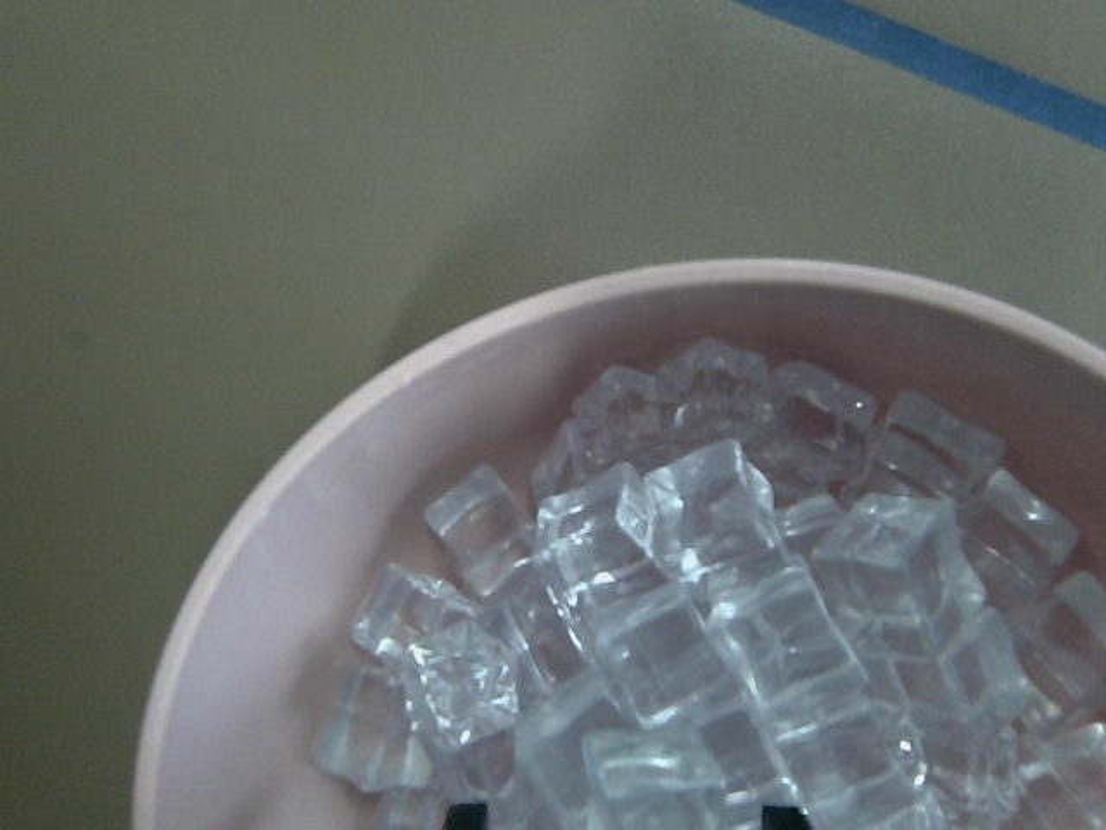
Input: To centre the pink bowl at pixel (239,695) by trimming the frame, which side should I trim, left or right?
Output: Right.
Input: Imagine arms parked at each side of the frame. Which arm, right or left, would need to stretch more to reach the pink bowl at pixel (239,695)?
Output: Right.
